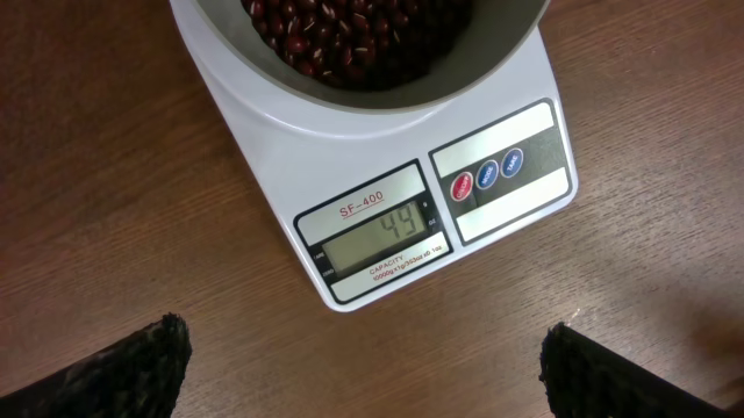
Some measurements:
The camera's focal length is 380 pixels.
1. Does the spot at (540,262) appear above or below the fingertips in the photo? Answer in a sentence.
The spot at (540,262) appears above the fingertips in the photo.
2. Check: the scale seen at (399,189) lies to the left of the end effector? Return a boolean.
false
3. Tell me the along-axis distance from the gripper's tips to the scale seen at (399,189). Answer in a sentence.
Depth-wise, along the approach, the scale seen at (399,189) lies in front of the fingers by 103 millimetres.
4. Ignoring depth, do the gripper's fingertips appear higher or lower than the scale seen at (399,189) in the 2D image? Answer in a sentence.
The gripper's fingertips are lower in the 2D image.
